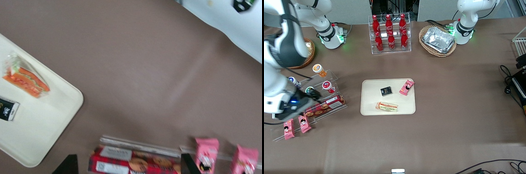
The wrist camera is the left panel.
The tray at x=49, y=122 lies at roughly 50.7 cm from the camera.
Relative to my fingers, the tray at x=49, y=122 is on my left.
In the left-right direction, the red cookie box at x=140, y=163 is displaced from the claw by 0.5 cm to the right.
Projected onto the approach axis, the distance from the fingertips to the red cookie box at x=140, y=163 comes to 23.9 cm.
